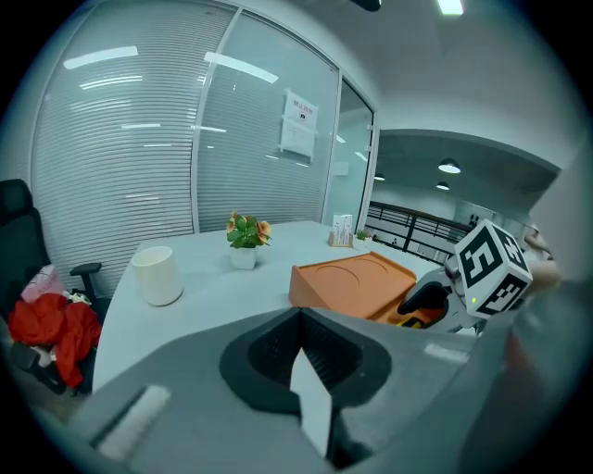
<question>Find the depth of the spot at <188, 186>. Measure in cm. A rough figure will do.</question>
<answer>about 59 cm</answer>
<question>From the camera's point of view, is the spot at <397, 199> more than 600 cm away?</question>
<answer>no</answer>
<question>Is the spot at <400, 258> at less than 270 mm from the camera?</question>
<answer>no</answer>
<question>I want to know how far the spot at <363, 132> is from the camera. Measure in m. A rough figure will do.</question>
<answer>about 1.46 m</answer>
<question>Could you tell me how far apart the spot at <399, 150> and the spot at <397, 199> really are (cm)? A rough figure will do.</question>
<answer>about 179 cm</answer>
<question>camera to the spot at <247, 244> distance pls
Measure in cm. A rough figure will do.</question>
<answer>about 32 cm</answer>
